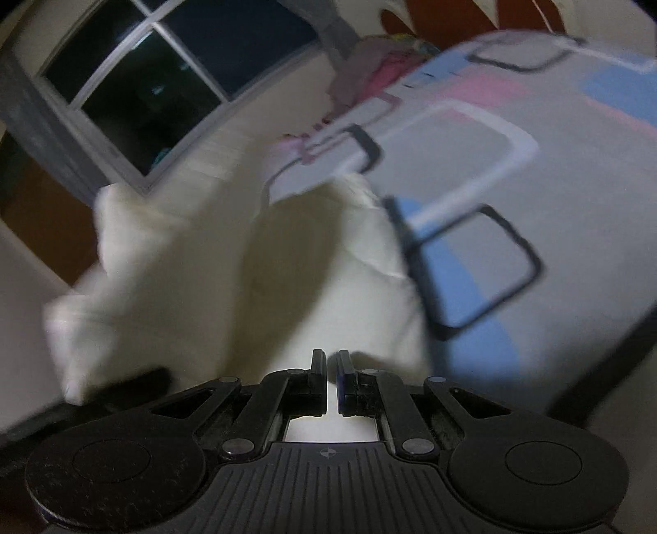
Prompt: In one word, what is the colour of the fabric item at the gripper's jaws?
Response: White

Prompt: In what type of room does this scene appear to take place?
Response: A bedroom

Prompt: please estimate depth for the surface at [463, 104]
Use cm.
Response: 41 cm

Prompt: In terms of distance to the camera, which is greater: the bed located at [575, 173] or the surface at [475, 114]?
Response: the surface at [475, 114]

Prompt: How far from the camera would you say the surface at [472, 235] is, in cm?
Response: 26 cm

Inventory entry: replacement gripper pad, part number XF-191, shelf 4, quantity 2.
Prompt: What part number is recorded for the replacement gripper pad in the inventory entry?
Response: XF-191

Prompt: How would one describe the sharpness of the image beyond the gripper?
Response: Blurred by motion

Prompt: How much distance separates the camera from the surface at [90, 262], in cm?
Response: 197 cm

